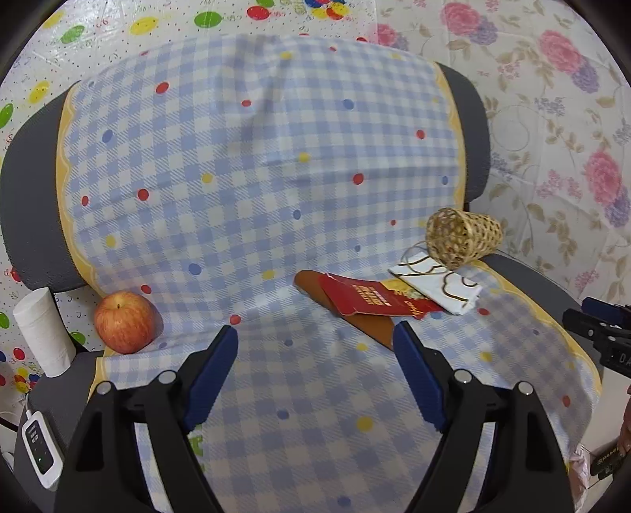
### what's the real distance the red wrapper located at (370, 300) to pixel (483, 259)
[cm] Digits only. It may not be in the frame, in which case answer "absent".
25.2

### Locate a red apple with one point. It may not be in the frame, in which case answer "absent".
(126, 320)

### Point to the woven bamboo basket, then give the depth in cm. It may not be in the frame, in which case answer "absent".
(463, 237), 28.7cm

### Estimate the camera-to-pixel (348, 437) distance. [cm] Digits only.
14.4

